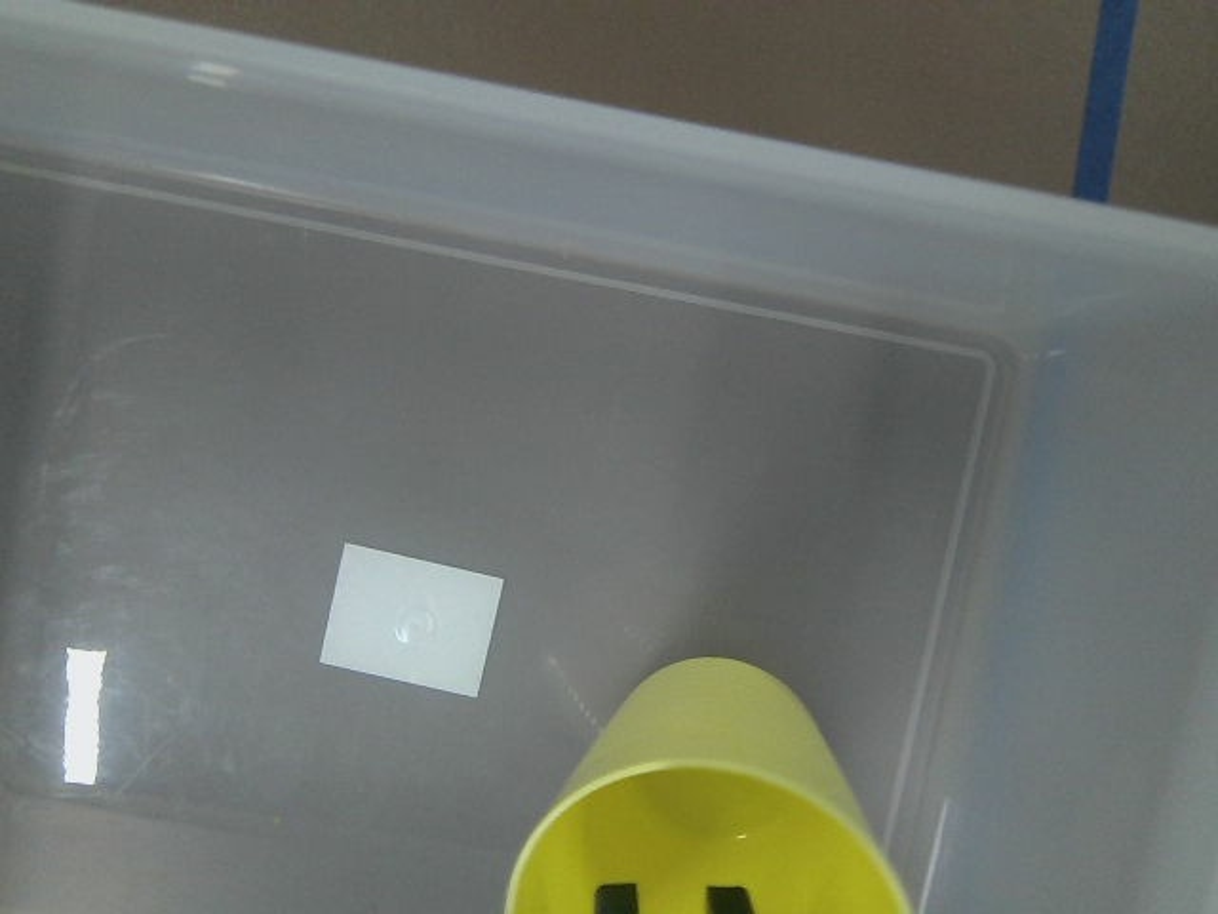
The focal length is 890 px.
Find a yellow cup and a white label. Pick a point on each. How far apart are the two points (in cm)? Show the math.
Yellow cup: at (705, 798), depth ≈ 24.0 cm
White label: at (412, 619), depth ≈ 24.8 cm
Gap across the image ≈ 9.4 cm
Depth gap = 24.8 - 24.0 = 0.8 cm
Distance = √(gap across the image² + depth gap²) = √(9.4² + 0.8²) = 9.4 cm
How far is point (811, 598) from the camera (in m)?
0.249
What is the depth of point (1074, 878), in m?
0.210
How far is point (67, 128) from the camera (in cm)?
22.8
